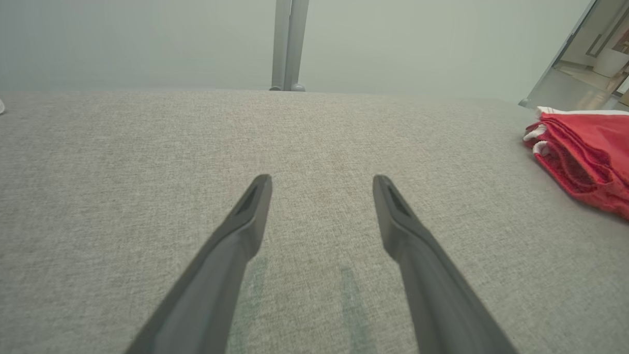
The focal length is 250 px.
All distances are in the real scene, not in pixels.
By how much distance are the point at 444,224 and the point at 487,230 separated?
34 mm

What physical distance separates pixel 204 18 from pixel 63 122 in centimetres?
40.8

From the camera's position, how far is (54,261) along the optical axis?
113 mm

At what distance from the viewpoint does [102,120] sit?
20.2 centimetres

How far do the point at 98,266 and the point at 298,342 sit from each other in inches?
3.90

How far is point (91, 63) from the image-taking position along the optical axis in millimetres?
475

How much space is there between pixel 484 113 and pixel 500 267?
12.29 inches

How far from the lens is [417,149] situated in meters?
0.25

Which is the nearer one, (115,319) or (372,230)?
(115,319)

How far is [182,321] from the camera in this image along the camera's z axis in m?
0.06

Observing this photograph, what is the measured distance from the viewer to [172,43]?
0.50 m

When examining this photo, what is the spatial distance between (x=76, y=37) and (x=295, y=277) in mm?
620

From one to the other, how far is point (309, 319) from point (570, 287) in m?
0.17

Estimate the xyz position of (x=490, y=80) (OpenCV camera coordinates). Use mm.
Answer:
(632, -347, 877)

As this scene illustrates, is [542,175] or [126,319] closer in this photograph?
[126,319]

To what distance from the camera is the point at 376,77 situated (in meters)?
0.72

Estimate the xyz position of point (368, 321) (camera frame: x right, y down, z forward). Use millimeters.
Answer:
(26, 69, 120)

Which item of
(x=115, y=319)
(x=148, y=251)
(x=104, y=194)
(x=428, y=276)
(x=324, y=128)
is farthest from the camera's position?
(x=324, y=128)

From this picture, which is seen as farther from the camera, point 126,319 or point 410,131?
point 410,131

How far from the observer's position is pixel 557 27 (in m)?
0.80

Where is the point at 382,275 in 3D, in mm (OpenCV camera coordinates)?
(37, 54, 139)

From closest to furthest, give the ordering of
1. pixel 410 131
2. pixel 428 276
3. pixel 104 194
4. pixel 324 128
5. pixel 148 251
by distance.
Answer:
pixel 428 276, pixel 148 251, pixel 104 194, pixel 324 128, pixel 410 131

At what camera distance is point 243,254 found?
0.08 metres
